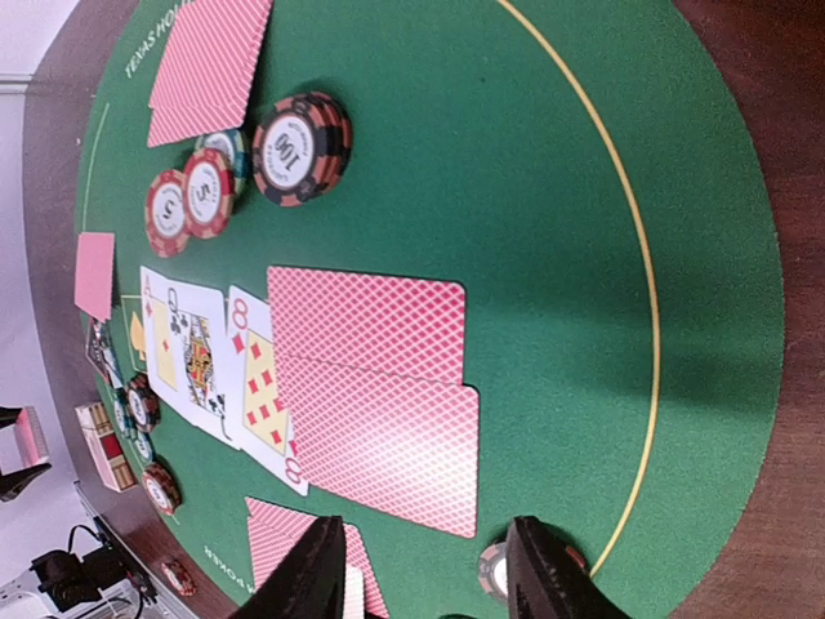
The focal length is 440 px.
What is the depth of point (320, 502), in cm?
18.9
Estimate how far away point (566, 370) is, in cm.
12.0
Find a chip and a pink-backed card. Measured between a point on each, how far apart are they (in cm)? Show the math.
Chip: pixel (210, 179), depth ≈ 16.5 cm
Pink-backed card: pixel (393, 325), depth ≈ 14.7 cm
Gap in the image plane ≈ 9.9 cm
Depth gap = 16.5 − 14.7 = 1.8 cm
Straight-line distance = √(gap in the image plane² + depth gap²) = √(9.9² + 1.8²) = 10.1 cm
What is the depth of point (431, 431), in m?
0.15
